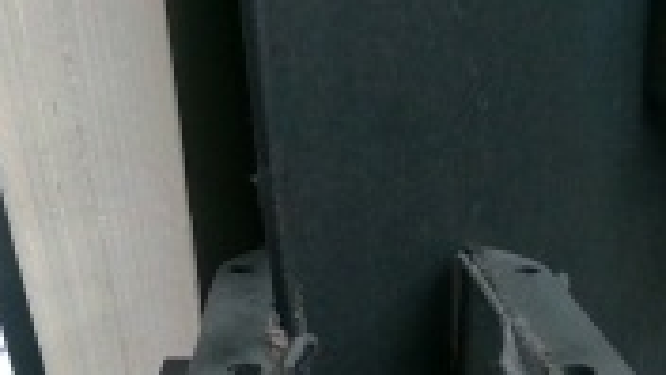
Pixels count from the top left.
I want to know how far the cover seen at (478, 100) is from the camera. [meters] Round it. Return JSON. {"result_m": 0.12}
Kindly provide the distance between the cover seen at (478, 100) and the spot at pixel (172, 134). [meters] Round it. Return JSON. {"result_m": 0.05}
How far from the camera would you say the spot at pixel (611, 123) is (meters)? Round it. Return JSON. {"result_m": 0.16}
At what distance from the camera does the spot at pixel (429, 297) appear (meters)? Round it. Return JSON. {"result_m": 0.12}
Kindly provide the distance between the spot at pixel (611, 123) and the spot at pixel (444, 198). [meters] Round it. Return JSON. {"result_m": 0.06}
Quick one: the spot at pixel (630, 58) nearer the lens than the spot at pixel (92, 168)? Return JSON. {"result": false}
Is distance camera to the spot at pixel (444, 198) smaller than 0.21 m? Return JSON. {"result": true}
